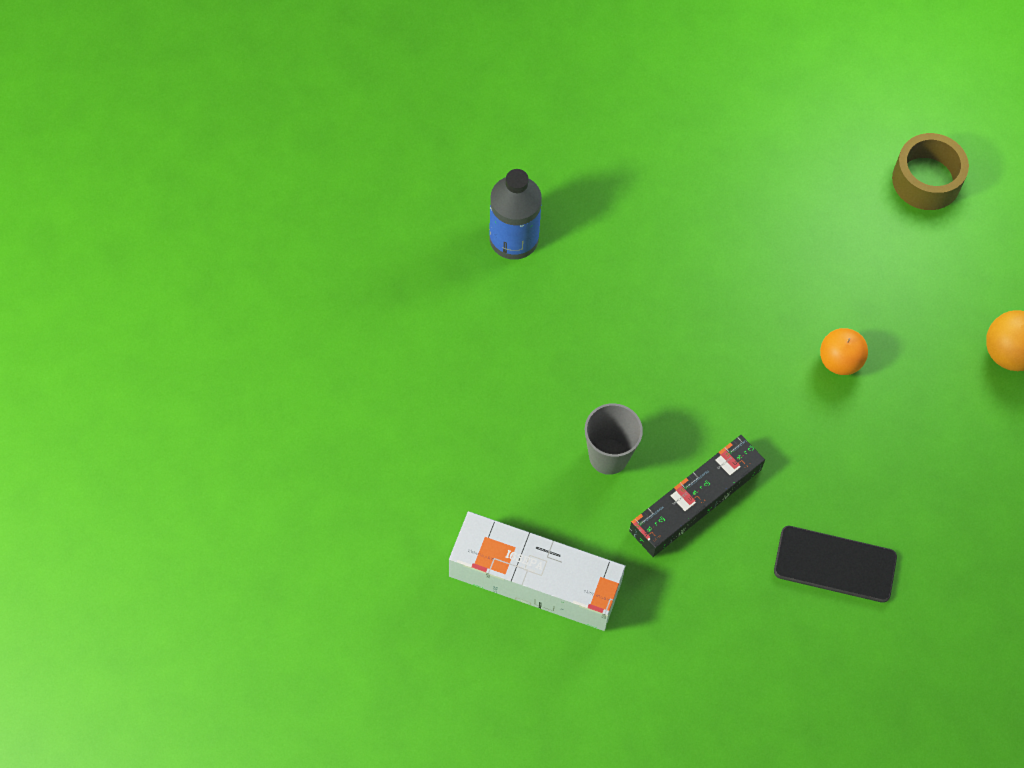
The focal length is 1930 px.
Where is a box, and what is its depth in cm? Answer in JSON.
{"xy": [696, 495], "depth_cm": 248.9}
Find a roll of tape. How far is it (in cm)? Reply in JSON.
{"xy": [937, 152], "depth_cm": 274.1}
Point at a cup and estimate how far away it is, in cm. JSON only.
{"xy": [612, 437], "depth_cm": 255.1}
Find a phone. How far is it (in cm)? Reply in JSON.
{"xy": [835, 564], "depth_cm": 248.4}
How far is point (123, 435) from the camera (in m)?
2.55
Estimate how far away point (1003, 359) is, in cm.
257.4
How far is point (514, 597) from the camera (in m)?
2.45
